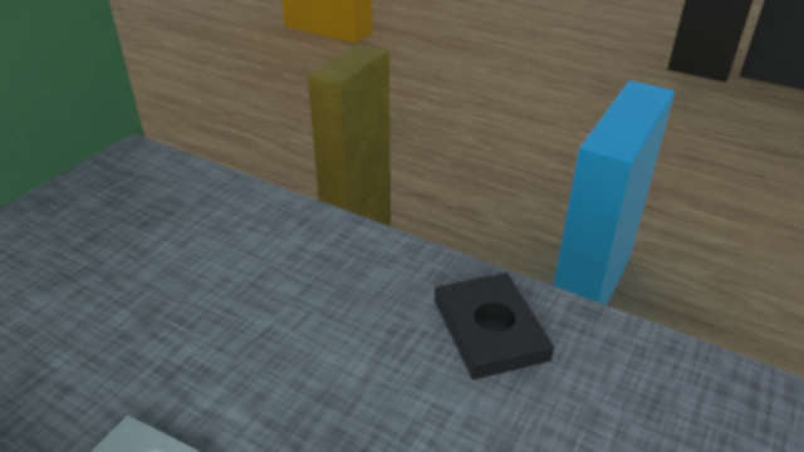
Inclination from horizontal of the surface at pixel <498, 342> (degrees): 0 degrees
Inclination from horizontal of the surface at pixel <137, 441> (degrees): 0 degrees
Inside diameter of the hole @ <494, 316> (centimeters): 2.9 cm
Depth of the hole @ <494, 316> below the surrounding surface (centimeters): 1.1 cm
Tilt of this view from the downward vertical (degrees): 52 degrees
